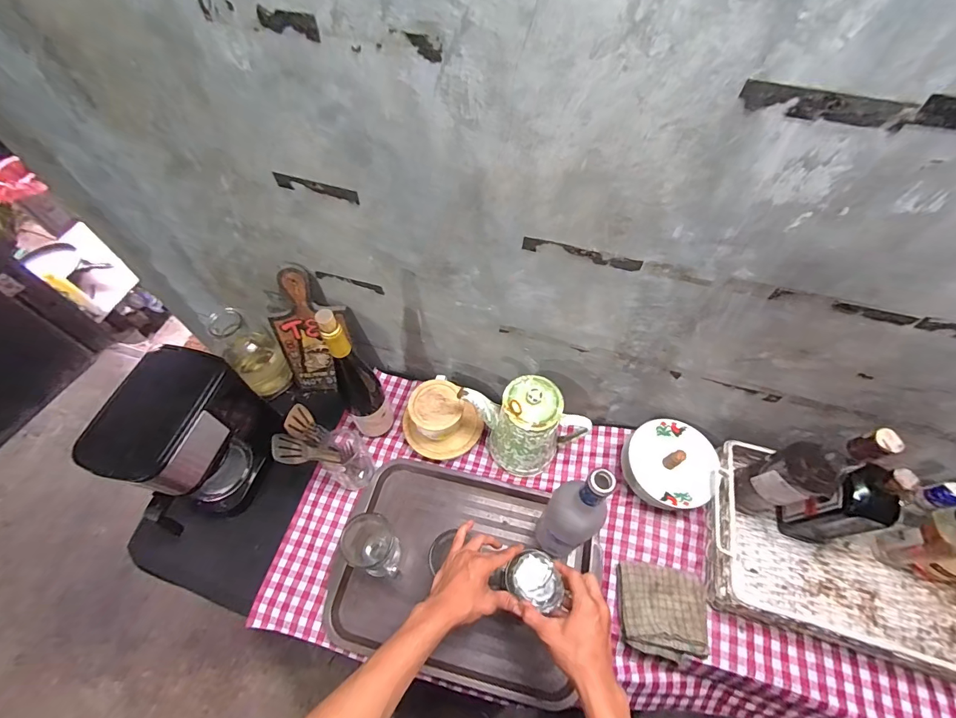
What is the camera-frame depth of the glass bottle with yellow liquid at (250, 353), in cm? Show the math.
Edges: (216, 312), (286, 392)
True size parallel to the image plane ≈ 20.8 cm
Size in the image = sqrt((286 - 216)^2 + (392 - 312)^2) = 106 px
Focal length ≈ 420 px
Distance = focal length * true size / size in the image = 420 * 20.8 / 106 = 82.4 cm
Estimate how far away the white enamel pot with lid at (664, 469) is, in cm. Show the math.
Edges: (620, 464), (719, 464)
True size parallel to the image plane ≈ 16.8 cm
Size in the image = 719 - 620 = 99 px
Distance = focal length * true size / size in the image = 420 * 16.8 / 99 = 71.3 cm
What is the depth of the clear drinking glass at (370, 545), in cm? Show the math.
Edges: (370, 513), (370, 575)
True size parallel to the image plane ≈ 10.0 cm
Size in the image = 575 - 513 = 62 px
Distance = focal length * true size / size in the image = 420 * 10.0 / 62 = 67.7 cm
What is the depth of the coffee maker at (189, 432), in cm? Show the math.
Edges: (93, 417), (260, 484)
True size parallel to the image plane ≈ 29.0 cm
Size in the image = sqrt((260 - 93)^2 + (484 - 417)^2) = 180 px
Distance = focal length * true size / size in the image = 420 * 29.0 / 180 = 67.7 cm
